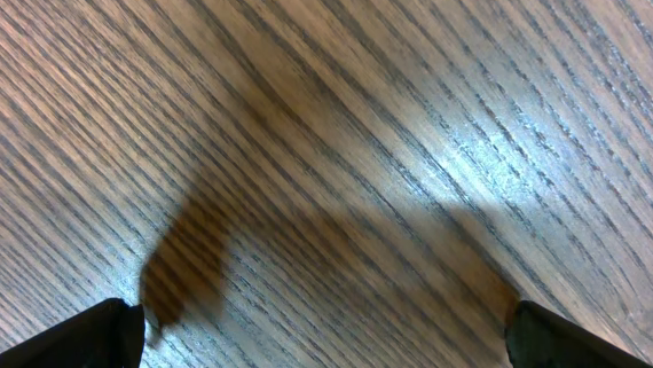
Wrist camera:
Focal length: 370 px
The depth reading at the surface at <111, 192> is 0.092 metres.
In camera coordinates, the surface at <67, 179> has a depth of 0.091 metres.
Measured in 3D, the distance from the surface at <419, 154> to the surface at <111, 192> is 0.077 metres.
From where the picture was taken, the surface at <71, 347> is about 0.073 metres away.
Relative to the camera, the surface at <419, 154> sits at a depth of 0.089 metres.
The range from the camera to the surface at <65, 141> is 0.090 metres.
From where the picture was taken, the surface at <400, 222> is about 0.092 metres away.
